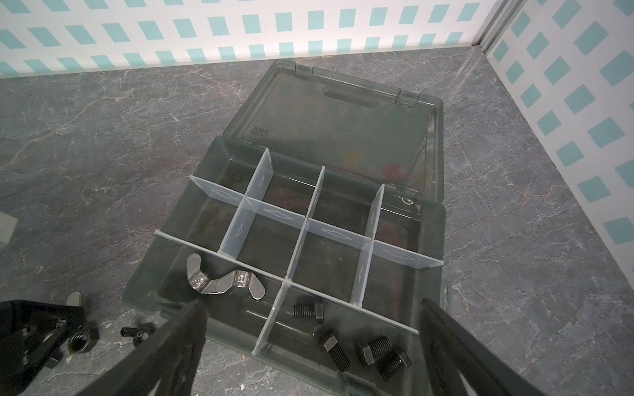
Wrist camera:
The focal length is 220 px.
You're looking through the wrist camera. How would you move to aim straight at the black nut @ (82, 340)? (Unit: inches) Left: 9.7in, down: 5.9in.
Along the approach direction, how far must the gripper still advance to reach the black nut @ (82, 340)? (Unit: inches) 3.2in.
